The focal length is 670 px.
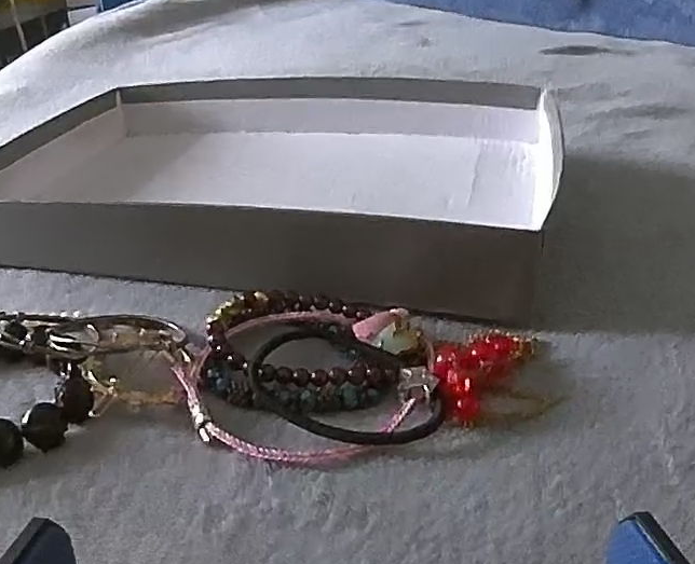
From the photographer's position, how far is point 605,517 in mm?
153

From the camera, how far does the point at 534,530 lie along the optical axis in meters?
0.152

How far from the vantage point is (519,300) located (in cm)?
22.3

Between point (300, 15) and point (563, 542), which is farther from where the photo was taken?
point (300, 15)

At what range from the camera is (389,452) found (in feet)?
0.587

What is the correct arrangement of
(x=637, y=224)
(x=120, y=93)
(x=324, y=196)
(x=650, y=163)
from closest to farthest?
(x=637, y=224) < (x=324, y=196) < (x=650, y=163) < (x=120, y=93)

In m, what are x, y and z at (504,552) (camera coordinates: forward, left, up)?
(0.147, -0.038, -0.064)

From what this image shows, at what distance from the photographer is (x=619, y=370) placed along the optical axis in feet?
0.671

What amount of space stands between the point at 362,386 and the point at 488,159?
0.200 metres

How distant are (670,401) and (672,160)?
0.241 m

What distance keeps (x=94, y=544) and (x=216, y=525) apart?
0.108ft

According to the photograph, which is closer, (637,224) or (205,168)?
(637,224)

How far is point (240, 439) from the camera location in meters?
0.187

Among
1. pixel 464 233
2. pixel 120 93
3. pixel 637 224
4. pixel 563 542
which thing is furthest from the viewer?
pixel 120 93

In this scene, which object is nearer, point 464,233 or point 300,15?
point 464,233

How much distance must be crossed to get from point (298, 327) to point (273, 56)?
486 millimetres

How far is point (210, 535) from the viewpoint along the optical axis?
0.511 ft

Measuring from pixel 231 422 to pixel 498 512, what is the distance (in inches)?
3.25

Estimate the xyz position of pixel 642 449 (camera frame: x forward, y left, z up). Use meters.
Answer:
(0.173, -0.085, -0.046)

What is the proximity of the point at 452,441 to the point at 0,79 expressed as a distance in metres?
0.697

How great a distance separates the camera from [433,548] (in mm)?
150

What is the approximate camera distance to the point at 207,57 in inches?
26.49

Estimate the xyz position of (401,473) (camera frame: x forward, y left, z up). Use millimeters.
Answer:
(172, -15, -51)
